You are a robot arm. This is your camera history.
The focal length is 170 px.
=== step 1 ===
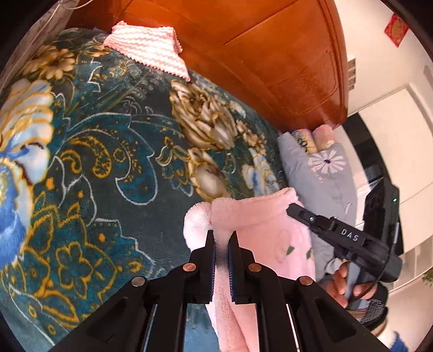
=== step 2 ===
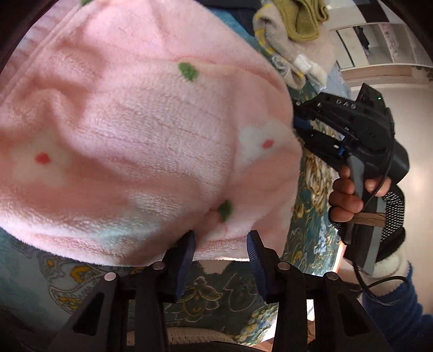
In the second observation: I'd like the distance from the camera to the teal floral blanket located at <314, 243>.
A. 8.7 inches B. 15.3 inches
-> B. 15.3 inches
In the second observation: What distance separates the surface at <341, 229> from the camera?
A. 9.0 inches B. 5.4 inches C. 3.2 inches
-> B. 5.4 inches
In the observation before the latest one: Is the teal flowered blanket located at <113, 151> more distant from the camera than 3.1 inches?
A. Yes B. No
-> A. Yes
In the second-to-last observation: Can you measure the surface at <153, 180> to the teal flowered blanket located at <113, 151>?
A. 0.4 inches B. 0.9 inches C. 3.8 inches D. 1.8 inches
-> D. 1.8 inches
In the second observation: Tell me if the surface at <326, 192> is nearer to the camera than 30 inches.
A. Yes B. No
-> A. Yes
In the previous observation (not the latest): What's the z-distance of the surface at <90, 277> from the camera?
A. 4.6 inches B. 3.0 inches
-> B. 3.0 inches
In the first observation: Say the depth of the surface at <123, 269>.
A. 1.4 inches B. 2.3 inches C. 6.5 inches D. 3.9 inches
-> D. 3.9 inches
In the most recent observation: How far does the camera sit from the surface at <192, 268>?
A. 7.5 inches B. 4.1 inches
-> A. 7.5 inches
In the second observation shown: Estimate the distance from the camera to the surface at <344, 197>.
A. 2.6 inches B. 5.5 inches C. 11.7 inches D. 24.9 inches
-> B. 5.5 inches
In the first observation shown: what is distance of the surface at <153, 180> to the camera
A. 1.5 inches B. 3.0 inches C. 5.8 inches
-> C. 5.8 inches
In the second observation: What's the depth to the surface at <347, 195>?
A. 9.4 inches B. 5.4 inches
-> B. 5.4 inches
